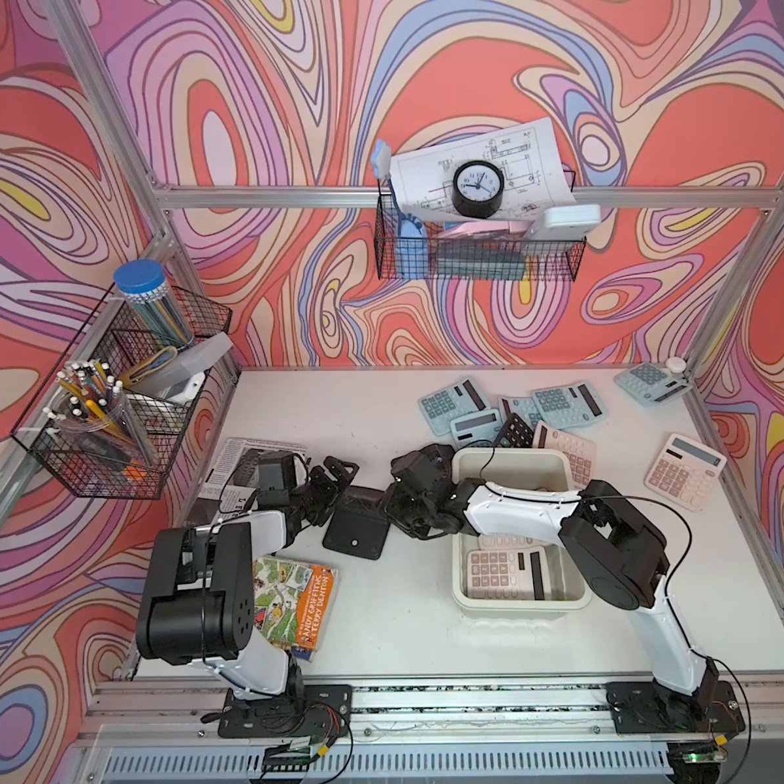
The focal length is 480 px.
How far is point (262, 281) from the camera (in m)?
1.067
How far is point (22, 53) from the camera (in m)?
0.634
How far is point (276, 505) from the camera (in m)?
0.758
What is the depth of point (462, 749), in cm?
72.3
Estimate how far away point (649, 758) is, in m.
0.714
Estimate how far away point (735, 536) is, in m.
0.948
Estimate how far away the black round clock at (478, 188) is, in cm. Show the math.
Real size ≈ 8.6 cm
Edges: (453, 188), (504, 188)
Apparent size = 504 - 453 = 51 px
Depth = focal length · real size / apparent size = 480 · 8.6 / 51 = 80.9 cm
